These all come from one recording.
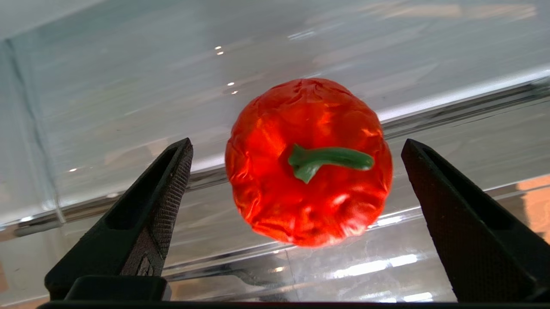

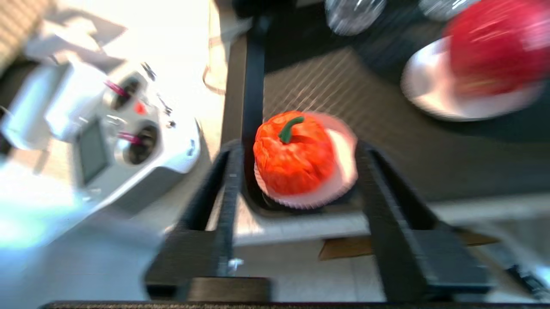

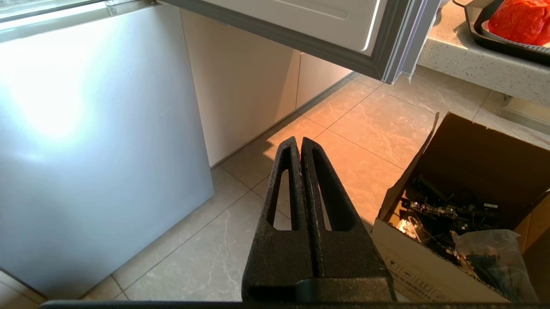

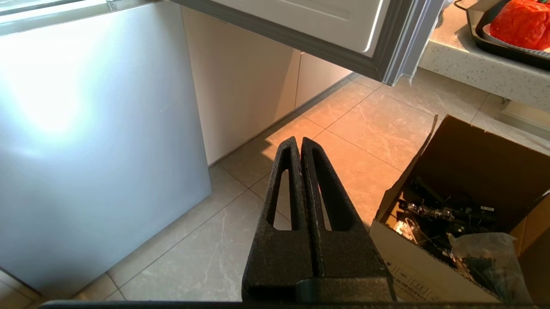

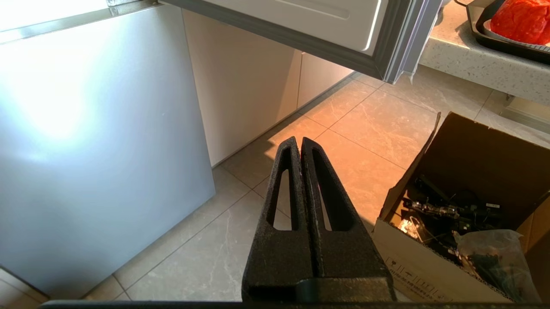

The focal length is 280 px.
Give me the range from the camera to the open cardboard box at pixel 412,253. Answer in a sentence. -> The depth of the open cardboard box at pixel 412,253 is 71 centimetres.
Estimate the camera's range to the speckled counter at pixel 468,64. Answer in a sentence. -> The speckled counter at pixel 468,64 sits 39 centimetres from the camera.
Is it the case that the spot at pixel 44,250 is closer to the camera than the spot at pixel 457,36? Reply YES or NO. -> NO
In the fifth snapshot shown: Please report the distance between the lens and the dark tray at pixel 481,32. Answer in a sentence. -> Along the camera's viewing axis, the dark tray at pixel 481,32 is 38 centimetres out.
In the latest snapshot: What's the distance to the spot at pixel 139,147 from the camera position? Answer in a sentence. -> From the lens, the spot at pixel 139,147 is about 76 centimetres away.
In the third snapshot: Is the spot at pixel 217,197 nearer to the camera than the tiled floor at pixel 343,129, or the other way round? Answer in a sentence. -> Checking the tiled floor at pixel 343,129 against the spot at pixel 217,197, the one with less depth is the spot at pixel 217,197.
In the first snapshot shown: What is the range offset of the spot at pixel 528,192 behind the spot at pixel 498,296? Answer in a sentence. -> Relative to the camera, the spot at pixel 528,192 is deeper than the spot at pixel 498,296 by 13 centimetres.
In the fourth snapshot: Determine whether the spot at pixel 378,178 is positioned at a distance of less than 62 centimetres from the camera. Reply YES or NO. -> NO
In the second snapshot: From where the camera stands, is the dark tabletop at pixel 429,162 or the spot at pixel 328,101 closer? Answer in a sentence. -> Checking the dark tabletop at pixel 429,162 against the spot at pixel 328,101, the one with less depth is the dark tabletop at pixel 429,162.
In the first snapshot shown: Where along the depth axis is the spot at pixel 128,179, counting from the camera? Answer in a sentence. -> Looking through the camera, the spot at pixel 128,179 is about 20 centimetres away.
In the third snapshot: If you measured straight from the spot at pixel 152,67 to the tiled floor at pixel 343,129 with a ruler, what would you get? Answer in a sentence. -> The real-world distance between the spot at pixel 152,67 and the tiled floor at pixel 343,129 is approximately 107 centimetres.
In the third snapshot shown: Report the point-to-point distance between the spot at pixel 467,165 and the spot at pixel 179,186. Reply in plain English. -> Straight-line distance, the spot at pixel 467,165 to the spot at pixel 179,186: 105 centimetres.
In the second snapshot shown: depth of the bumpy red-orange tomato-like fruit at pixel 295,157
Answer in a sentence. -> The bumpy red-orange tomato-like fruit at pixel 295,157 has a depth from the camera of 22 centimetres.
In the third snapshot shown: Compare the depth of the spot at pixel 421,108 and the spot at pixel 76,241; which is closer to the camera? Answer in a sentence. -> Between the spot at pixel 421,108 and the spot at pixel 76,241, the lens is nearest to the spot at pixel 76,241.
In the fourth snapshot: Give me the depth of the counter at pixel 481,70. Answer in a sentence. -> The image puts the counter at pixel 481,70 at a depth of 38 centimetres.
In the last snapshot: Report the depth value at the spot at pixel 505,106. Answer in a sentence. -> Relative to the camera, the spot at pixel 505,106 sits at a depth of 163 centimetres.
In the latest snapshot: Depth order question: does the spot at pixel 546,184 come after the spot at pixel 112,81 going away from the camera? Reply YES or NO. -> YES
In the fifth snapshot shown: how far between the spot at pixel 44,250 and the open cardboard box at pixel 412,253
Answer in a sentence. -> The direct distance between the spot at pixel 44,250 and the open cardboard box at pixel 412,253 works out to 94 centimetres.
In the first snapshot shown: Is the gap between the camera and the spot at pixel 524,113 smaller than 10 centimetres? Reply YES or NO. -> NO
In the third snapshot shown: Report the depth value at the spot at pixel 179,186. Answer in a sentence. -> The spot at pixel 179,186 is at a depth of 96 centimetres.
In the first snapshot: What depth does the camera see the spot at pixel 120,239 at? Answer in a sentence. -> The distance from the camera to the spot at pixel 120,239 is 7 centimetres.
